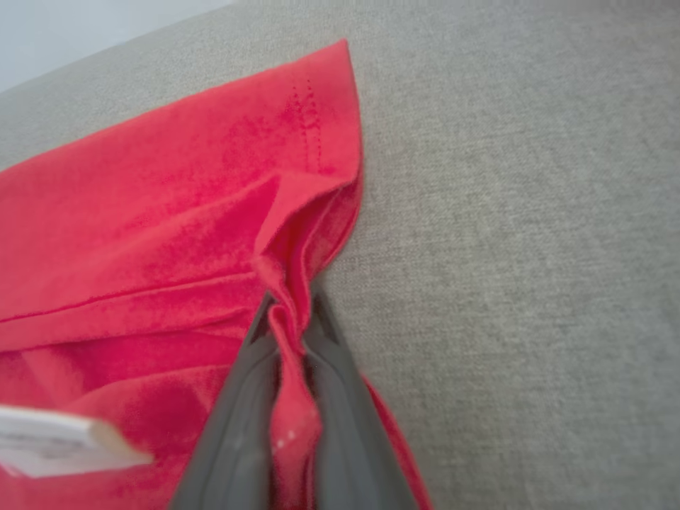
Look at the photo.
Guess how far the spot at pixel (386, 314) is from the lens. 8.3 cm
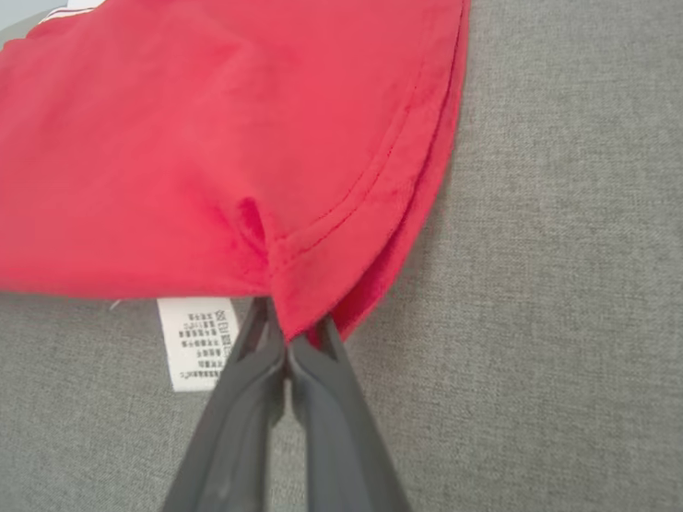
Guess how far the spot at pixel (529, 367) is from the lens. 12.7 cm
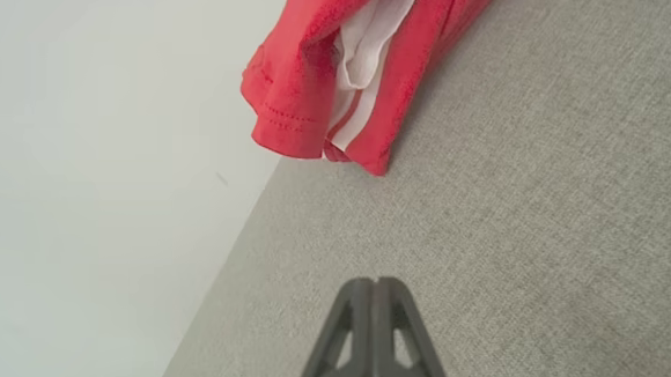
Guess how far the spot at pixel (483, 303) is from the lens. 20.0 cm
